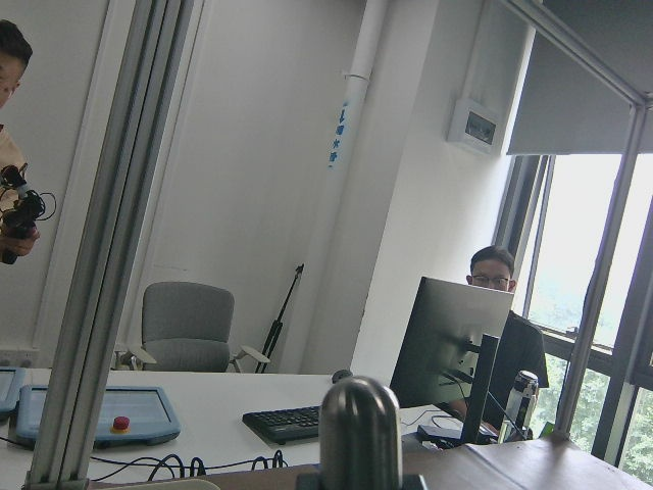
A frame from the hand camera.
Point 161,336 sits 205.0 cm from the camera.
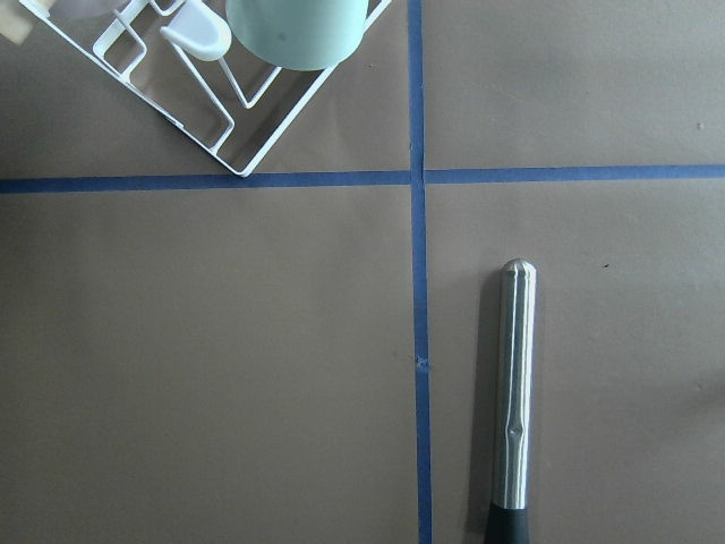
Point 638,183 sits 38.0 cm from the camera.
